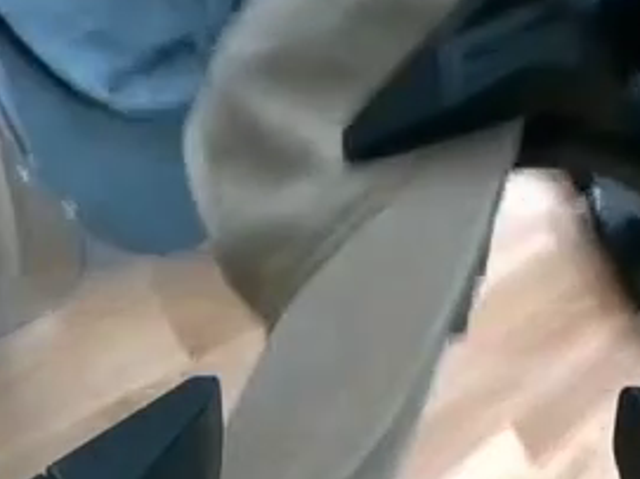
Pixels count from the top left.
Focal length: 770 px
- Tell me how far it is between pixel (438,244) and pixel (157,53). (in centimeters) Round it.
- 32 cm.
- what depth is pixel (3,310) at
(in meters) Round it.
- 0.33 m.
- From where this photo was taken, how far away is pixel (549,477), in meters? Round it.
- 0.50 m.
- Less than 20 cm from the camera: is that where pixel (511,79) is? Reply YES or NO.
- YES.
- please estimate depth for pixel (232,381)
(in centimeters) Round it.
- 42 cm.
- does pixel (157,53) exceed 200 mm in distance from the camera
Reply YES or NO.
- YES.
